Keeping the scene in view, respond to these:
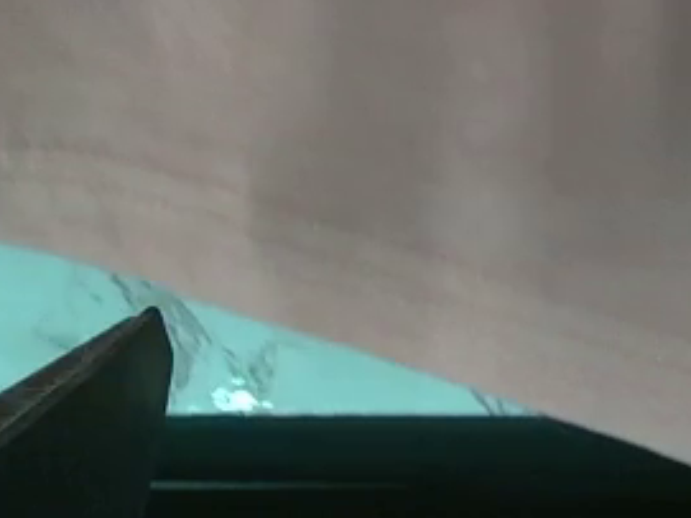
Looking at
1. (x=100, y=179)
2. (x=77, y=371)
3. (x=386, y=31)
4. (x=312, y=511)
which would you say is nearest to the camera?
(x=77, y=371)

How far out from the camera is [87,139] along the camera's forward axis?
0.18 m

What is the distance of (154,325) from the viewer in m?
0.15

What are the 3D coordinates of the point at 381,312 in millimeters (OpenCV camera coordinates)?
(7, 10, 190)

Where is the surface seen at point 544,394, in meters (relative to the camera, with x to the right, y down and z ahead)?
(0.039, 0.026, 0.194)

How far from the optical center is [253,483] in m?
0.21

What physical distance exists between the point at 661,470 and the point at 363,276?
74mm

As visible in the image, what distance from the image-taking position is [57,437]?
0.11m

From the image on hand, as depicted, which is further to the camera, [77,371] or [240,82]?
[240,82]

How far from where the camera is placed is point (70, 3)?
6.60 inches

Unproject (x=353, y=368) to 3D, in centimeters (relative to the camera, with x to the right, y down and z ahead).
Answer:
(0.2, 2.1, 19.7)

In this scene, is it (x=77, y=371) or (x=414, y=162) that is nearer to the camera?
(x=77, y=371)

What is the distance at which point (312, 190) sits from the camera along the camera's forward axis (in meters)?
0.18

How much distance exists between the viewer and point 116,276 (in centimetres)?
19.4

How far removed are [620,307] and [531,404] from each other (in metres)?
0.03

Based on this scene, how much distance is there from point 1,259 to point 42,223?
12 millimetres

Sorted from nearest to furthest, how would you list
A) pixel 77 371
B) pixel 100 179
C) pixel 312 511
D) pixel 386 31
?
1. pixel 77 371
2. pixel 386 31
3. pixel 100 179
4. pixel 312 511

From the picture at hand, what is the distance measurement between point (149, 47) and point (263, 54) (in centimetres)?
1.9

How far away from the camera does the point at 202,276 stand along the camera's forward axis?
0.19 metres

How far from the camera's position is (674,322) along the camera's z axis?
182mm

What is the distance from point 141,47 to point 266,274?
4.7 centimetres

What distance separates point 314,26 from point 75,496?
0.273 ft
